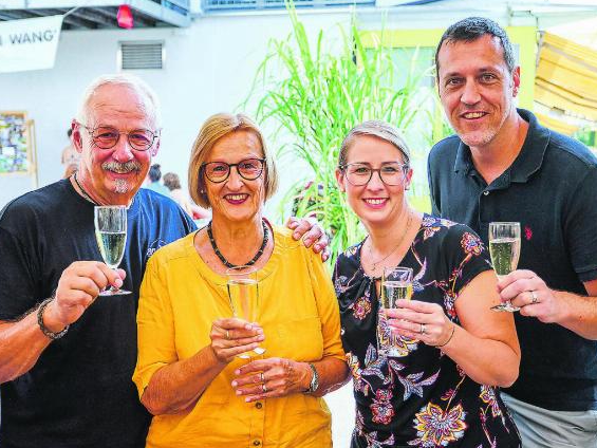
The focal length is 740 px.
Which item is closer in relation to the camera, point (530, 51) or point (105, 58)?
point (530, 51)

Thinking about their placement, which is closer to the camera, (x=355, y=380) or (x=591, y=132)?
(x=355, y=380)

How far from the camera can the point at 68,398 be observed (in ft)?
7.01

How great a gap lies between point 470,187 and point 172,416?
1.18m

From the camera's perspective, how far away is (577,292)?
2.26 metres

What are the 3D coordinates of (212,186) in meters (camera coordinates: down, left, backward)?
(-0.11, 0.24, -2.13)

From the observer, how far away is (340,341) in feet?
7.10

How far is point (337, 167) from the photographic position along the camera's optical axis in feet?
7.27

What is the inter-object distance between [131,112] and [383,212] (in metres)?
0.82

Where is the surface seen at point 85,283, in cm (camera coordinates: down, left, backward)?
(15, 52, -184)

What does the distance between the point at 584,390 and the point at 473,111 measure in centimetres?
92

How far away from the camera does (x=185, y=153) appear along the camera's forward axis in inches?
426

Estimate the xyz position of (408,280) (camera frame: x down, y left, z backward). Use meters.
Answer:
(0.14, -0.27, -1.82)

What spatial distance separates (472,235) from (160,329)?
900mm

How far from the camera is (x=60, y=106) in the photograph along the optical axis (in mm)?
11274

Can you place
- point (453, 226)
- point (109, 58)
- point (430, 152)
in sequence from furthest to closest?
point (109, 58) → point (430, 152) → point (453, 226)

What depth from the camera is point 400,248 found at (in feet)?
6.73

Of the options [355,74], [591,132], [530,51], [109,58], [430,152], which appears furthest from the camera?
[591,132]

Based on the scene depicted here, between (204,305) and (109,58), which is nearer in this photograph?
(204,305)

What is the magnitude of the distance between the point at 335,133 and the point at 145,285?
2.22 meters

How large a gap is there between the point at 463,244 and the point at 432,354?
0.30 meters

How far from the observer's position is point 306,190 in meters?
4.21

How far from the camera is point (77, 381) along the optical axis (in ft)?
7.02
